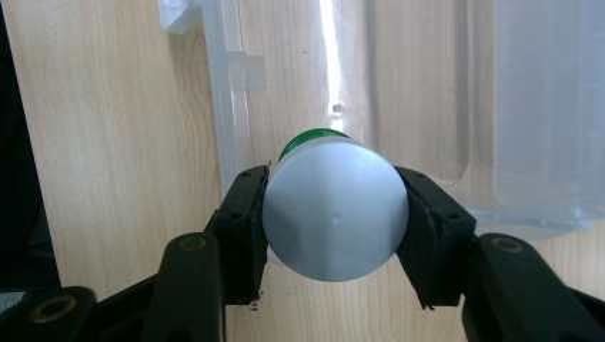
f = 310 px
Q: Along the viewing direction, how far away is the bottle at pixel (336, 210)?
A: 40.3 cm
B: 18.5 cm
C: 87.8 cm
D: 8.5 cm
A: D
Q: How far is the surface at (560, 235) from me, looking through this camera?
A: 80.3 cm
B: 27.0 cm
C: 46.6 cm
A: B
Q: Of the surface at (294, 42) and the surface at (209, 311), which has the smaller depth?
A: the surface at (209, 311)
B: the surface at (294, 42)
A: A
Q: Give an estimate of the distance between the bottle at pixel (336, 210) and the surface at (80, 163).
A: 34.5 cm
B: 15.1 cm
C: 22.8 cm
D: 52.3 cm
A: C
Q: distance camera the surface at (374, 218)
A: 8.6 cm
B: 18.4 cm
A: A
Q: is the camera less than 60 cm away from the surface at (277, 94)
A: Yes
B: No
A: A
